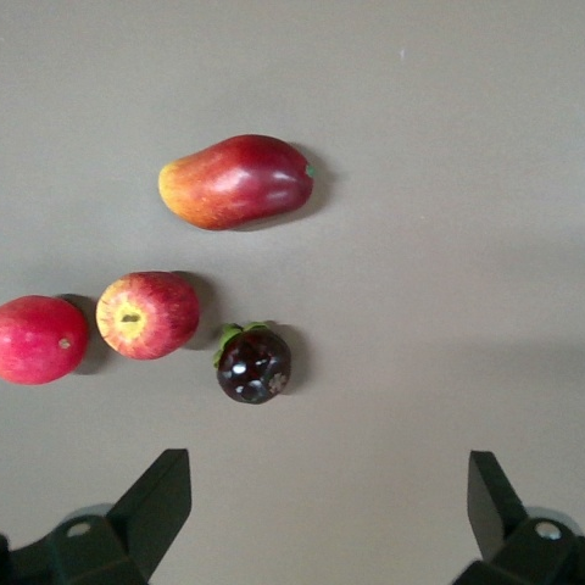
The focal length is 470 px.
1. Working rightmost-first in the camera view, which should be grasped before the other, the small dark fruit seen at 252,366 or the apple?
the small dark fruit
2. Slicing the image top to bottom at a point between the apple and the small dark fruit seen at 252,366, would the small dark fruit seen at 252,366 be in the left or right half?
right
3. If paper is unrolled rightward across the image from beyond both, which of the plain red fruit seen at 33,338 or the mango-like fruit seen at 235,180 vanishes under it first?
the plain red fruit
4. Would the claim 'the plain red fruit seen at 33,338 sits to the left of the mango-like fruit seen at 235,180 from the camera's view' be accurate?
yes
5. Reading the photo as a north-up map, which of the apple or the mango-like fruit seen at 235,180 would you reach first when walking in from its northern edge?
the mango-like fruit
